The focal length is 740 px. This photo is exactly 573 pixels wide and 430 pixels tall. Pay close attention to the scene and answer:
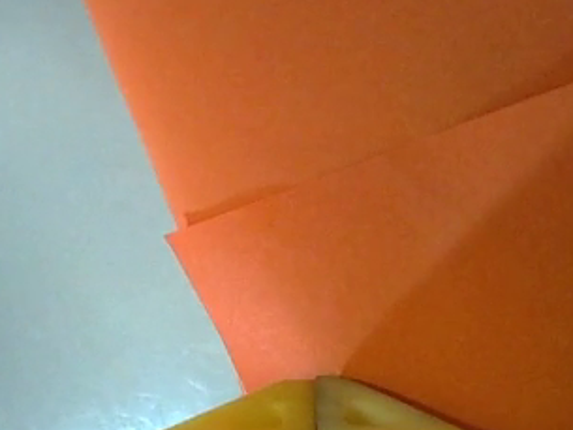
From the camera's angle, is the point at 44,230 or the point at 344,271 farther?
the point at 44,230

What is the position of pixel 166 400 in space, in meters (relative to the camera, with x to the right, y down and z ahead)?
(-0.021, 0.032, 0.133)

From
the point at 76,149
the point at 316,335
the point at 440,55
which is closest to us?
the point at 440,55

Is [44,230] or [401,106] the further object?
[44,230]

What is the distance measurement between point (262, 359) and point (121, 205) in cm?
3.6

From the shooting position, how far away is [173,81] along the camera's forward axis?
4.03 inches

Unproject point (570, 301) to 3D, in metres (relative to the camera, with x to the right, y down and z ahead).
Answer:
(0.027, 0.008, 0.070)

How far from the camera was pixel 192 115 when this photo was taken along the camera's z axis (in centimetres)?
10.2

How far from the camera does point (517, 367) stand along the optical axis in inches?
3.03

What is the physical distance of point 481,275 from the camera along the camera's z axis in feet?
0.250

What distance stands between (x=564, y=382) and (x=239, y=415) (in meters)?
0.034

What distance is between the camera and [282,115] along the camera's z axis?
0.294ft

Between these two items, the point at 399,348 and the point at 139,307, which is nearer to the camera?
the point at 399,348

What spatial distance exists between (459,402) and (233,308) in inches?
1.45

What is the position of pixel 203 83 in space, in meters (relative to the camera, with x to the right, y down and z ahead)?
(-0.011, -0.018, 0.098)

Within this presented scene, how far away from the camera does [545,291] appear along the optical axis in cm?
7.2

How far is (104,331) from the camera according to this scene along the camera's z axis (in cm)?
14.1

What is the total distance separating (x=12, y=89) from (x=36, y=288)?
0.142 ft

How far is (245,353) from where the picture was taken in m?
0.109

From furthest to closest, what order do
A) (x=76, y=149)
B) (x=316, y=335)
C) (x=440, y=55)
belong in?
(x=76, y=149), (x=316, y=335), (x=440, y=55)

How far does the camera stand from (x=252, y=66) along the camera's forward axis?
0.091m

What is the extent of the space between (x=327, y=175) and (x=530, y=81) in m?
0.028
